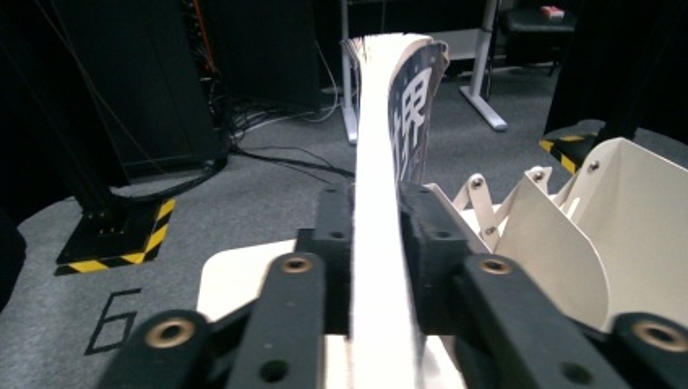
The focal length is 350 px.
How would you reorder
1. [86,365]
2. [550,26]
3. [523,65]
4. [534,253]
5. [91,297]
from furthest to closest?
[523,65], [550,26], [91,297], [86,365], [534,253]

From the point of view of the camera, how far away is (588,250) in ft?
0.683

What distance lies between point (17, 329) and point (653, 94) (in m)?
2.306

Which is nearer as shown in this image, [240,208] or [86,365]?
[86,365]

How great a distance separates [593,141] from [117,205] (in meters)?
2.036

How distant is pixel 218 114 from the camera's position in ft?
5.990

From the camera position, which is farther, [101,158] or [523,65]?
[523,65]

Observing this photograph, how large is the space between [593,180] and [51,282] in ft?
5.003

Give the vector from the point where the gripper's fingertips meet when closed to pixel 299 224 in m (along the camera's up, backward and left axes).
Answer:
(-0.107, -1.245, 0.181)

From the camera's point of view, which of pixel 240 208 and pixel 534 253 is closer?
pixel 534 253

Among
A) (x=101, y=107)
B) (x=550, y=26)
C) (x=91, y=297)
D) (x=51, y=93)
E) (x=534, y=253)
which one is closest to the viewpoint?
(x=534, y=253)

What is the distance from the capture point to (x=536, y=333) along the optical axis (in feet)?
0.178

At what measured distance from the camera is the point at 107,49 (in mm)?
1207

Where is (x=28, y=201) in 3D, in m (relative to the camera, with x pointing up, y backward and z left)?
(-0.024, -1.209, 1.092)

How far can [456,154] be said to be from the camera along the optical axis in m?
1.664

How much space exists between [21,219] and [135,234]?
0.347 meters

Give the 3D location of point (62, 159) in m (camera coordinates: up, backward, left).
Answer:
(0.113, -1.117, 0.901)

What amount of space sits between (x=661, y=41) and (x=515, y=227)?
56.91 inches

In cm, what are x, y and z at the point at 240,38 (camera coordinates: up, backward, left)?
(80.9, -180.7, 53.1)

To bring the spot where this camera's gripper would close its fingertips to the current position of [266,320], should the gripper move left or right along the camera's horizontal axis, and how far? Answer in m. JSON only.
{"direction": "left", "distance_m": 0.022}

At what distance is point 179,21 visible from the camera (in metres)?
1.239

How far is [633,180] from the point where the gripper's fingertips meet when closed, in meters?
0.243

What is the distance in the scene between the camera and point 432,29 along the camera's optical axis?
76.83 inches

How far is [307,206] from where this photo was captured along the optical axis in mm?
1442

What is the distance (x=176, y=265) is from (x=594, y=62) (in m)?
1.697

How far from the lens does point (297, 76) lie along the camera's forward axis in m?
1.802

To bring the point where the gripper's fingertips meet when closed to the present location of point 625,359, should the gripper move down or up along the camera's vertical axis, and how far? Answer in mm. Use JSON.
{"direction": "down", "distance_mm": 19}
